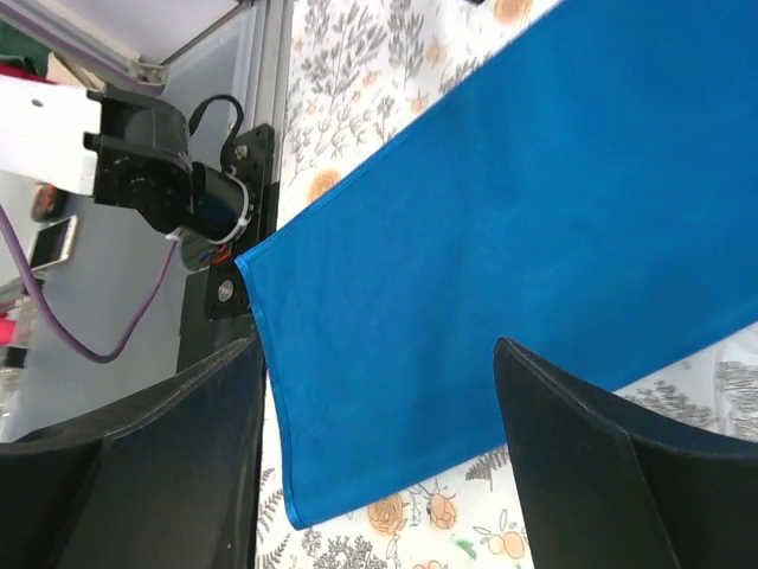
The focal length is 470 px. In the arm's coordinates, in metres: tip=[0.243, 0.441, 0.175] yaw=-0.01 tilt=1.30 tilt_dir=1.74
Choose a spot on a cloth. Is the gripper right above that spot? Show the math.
Cloth: at (546, 222)
Spot straight below the gripper: (513, 403)
Gap right in the picture ≈ 0.033 m
Gap up in the picture ≈ 0.104 m
Picture right, in the arm's axes = (cos(yaw), sin(yaw)) = (cos(-0.01), sin(-0.01)) = (1.000, -0.010)
Picture up, in the arm's axes = (-sin(yaw), cos(yaw)) = (0.010, 1.000)
Move = gap right × picture right + gap up × picture up = 0.033 × (1.000, -0.010) + 0.104 × (0.010, 1.000) = (0.034, 0.104) m
New position = tip + move = (0.243, 0.441) + (0.034, 0.104) = (0.277, 0.545) m
Length of the move = √(0.034² + 0.104²) = 0.109 m
Lined up (within 0.02 m)? 0.109 ≥ 0.02, so no
